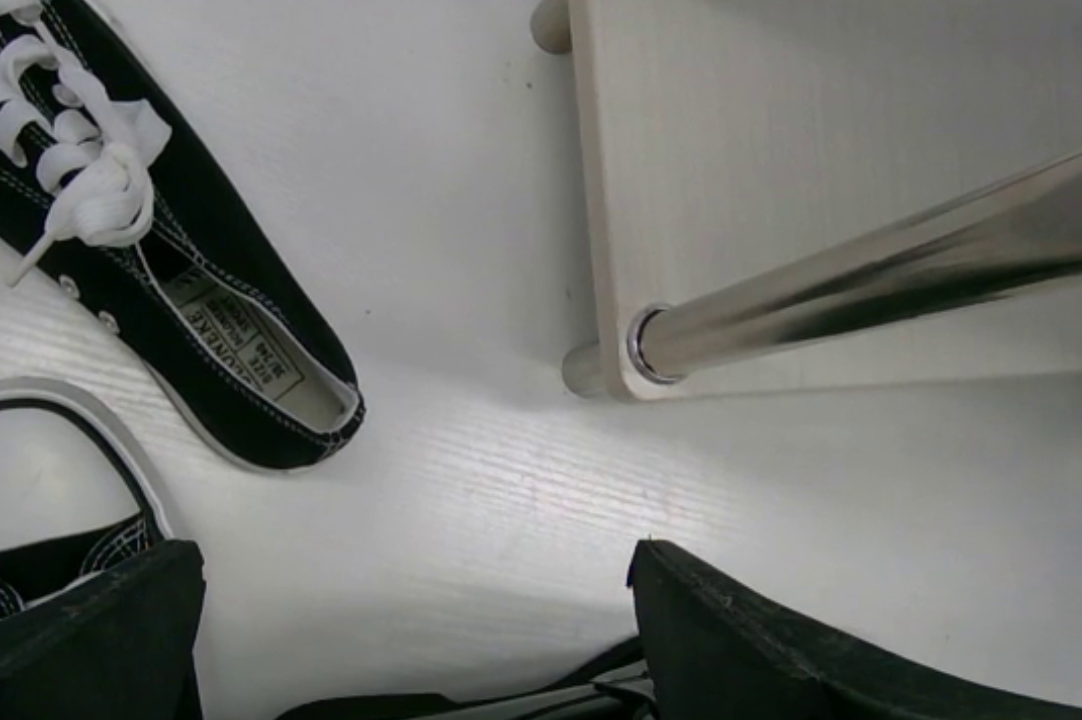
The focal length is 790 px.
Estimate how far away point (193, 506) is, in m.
0.31
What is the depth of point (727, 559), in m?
0.38
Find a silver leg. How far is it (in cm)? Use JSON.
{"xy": [1014, 235], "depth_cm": 16.2}
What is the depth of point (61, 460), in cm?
28.6
